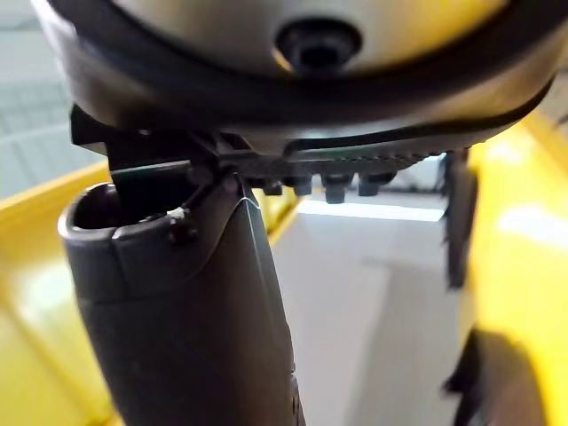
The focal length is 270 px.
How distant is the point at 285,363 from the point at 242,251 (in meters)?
0.04

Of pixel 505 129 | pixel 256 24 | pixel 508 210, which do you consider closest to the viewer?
pixel 256 24

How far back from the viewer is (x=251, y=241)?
0.07m

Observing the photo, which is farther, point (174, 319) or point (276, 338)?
point (276, 338)

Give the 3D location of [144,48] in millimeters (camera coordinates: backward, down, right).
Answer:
(-46, -29, -25)

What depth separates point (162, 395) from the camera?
6.1 cm

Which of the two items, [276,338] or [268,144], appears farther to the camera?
[276,338]

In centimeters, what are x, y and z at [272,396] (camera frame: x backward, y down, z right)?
(-8.1, 5.4, -0.5)

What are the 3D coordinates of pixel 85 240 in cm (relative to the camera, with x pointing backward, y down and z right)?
(-4.9, 0.4, -3.7)

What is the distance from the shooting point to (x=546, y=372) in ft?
0.55

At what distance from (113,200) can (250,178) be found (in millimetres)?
39

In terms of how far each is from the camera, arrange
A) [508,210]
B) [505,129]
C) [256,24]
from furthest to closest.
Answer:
[508,210]
[505,129]
[256,24]

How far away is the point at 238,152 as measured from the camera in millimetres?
66

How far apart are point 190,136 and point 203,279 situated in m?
0.03

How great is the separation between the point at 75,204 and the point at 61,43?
0.04 meters

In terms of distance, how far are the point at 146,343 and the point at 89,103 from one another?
0.165ft

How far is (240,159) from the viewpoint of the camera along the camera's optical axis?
0.230 feet

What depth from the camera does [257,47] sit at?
4.6 cm

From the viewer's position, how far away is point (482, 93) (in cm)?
5.2

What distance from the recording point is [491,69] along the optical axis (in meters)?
0.05

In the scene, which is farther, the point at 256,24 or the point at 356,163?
the point at 356,163

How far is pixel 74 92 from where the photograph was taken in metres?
0.05

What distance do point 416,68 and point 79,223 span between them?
78 mm
